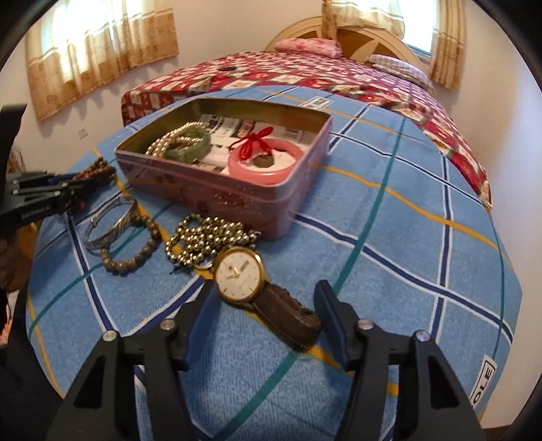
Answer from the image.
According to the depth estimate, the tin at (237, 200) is 13.3 cm from the camera.
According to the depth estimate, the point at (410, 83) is 98.2 cm from the camera.
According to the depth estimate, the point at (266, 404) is 7.7 cm from the camera.
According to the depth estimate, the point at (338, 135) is 24.6 cm from the camera.
